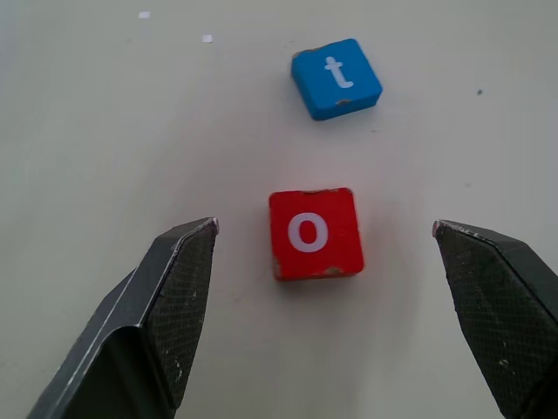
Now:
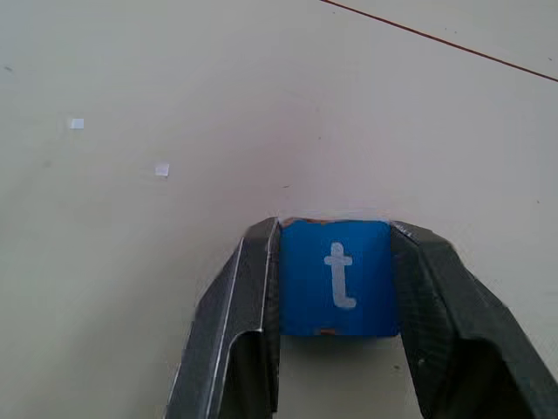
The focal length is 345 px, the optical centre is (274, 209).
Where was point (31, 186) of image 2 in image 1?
[116, 73]
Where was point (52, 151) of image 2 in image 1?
[125, 52]
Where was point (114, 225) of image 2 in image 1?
[175, 90]
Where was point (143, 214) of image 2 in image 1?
[193, 82]
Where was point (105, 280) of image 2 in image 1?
[175, 119]
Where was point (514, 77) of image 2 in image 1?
out of view
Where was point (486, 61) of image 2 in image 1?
out of view
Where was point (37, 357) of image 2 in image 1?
[143, 160]
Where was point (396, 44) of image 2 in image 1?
out of view
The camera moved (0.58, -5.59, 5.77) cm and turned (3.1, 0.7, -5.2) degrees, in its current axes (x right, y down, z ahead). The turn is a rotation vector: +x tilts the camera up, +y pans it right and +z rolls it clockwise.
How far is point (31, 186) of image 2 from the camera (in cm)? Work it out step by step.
In image 1: (116, 73)
Lens distortion: small
With the camera's turn undone = (116, 73) rotated by (-3.1, -0.7, 5.2) degrees = (126, 80)
Parallax in y = 80 - 186 = -106 px
Pixels from centre = 80 - 209 = -129 px
Depth = (focal length * move down - pixels from centre * move ahead) / parallax = (345 * (-5.59) - (-129) * 5.77) / (-106) = (-1928.55 - (-744.33)) / (-106) = -1184.22 / (-106) = 11.2 cm
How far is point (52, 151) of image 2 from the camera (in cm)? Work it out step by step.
In image 1: (125, 52)
Lens distortion: small
With the camera's turn undone = (125, 52) rotated by (-3.1, -0.7, 5.2) degrees = (137, 61)
Parallax in y = 61 - 151 = -90 px
Pixels from centre = 61 - 209 = -148 px
Depth = (focal length * move down - pixels from centre * move ahead) / parallax = (345 * (-5.59) - (-148) * 5.77) / (-90) = (-1928.55 - (-853.96)) / (-90) = -1074.59 / (-90) = 11.9 cm
